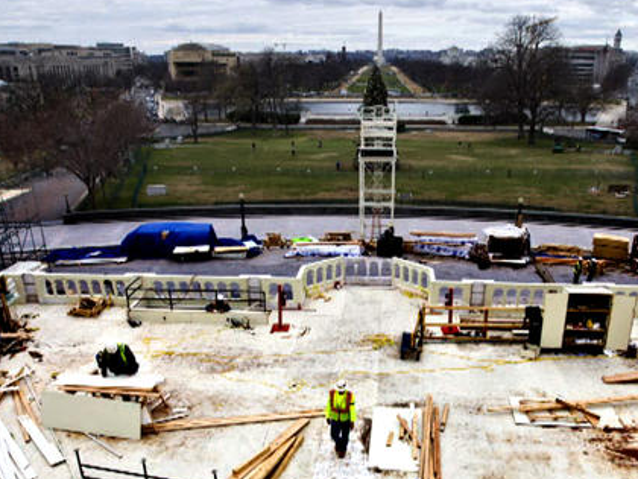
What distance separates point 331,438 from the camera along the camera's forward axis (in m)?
9.72

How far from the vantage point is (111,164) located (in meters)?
38.4

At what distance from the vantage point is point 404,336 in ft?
40.5

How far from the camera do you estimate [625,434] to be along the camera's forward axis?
31.7 ft

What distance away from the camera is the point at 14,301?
1565cm

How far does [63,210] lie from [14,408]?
28.8m

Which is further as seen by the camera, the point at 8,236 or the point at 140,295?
the point at 8,236

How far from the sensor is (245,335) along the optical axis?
13.7 meters

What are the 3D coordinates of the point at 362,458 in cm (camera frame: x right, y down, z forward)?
(77, 383, 934)

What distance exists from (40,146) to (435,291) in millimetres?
36295

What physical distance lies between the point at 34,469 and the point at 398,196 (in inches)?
1162

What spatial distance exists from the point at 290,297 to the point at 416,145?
166 feet

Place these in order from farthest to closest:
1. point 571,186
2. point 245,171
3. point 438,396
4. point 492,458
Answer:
point 245,171 > point 571,186 > point 438,396 > point 492,458

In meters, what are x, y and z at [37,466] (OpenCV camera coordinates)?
(-4.81, 3.89, 9.60)

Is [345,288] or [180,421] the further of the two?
[345,288]

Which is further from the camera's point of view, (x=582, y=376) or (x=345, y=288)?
(x=345, y=288)

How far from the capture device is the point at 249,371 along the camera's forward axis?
1212cm

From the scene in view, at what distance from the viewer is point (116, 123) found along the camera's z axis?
4182 cm

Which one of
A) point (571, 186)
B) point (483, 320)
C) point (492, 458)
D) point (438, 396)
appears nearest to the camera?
point (492, 458)

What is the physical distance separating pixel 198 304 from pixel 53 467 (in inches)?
244

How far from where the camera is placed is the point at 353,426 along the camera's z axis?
33.1 ft

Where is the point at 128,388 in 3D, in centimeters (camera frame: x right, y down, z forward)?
(-351, 277, 1028)

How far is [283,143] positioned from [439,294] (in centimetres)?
5286
